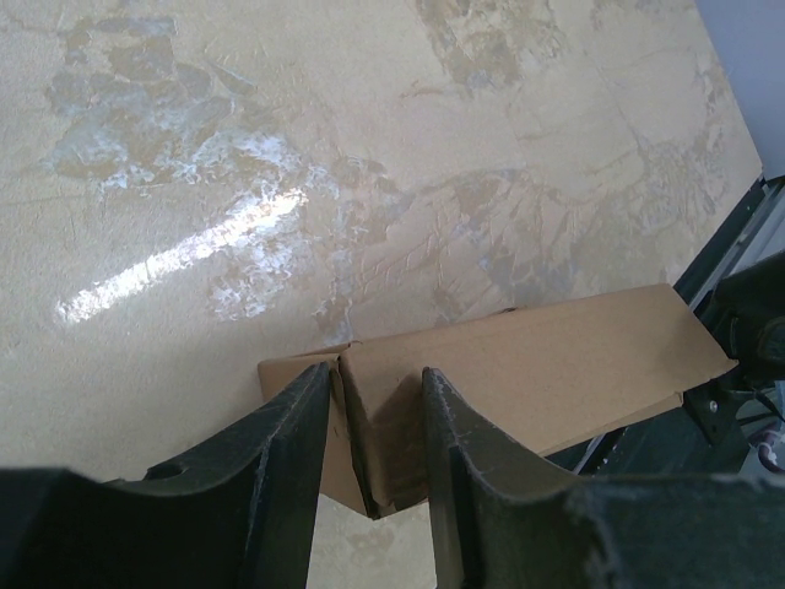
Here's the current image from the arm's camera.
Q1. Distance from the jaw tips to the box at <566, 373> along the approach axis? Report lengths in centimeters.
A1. 1.6 centimetres.

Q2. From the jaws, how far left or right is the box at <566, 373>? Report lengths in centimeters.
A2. Right: 7.0 centimetres.

